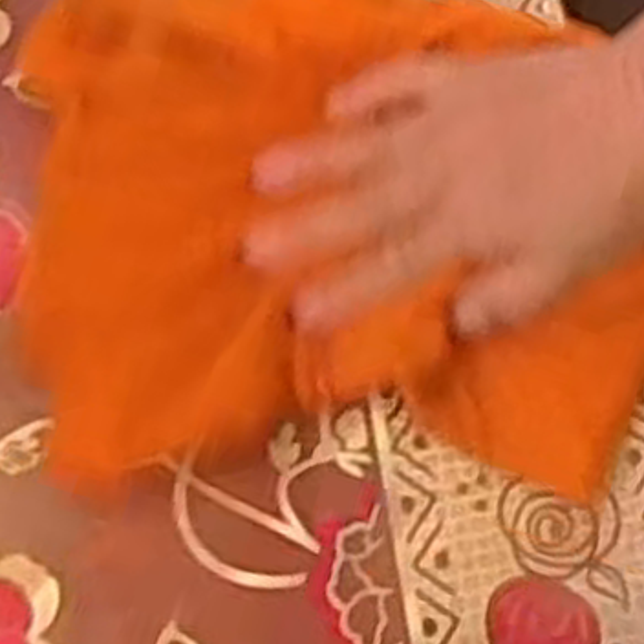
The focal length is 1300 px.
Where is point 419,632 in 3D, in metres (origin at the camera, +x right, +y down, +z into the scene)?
(0.033, 0.101, 0.442)

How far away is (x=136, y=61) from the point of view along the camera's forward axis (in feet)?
1.52

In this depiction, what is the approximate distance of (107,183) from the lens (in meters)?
0.46

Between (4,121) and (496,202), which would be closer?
(496,202)

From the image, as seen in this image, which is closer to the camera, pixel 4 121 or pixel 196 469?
pixel 196 469

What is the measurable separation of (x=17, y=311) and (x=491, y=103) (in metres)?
0.18

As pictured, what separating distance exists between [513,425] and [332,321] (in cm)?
7.2

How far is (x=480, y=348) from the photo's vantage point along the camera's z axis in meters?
0.45

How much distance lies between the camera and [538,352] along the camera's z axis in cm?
44.5

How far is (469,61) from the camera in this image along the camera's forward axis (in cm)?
46.4

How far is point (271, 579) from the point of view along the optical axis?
45.1 centimetres

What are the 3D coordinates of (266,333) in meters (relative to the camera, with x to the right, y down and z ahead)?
(-0.019, 0.004, 0.462)

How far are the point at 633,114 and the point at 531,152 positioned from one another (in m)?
0.04

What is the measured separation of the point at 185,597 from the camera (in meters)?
0.45

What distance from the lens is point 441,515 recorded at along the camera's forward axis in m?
0.45

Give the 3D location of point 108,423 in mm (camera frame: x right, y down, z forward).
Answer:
(-71, 33, 460)

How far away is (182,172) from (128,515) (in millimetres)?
118

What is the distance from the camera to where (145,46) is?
462mm

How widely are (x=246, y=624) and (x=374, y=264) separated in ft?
0.41

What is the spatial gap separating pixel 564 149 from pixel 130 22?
162mm
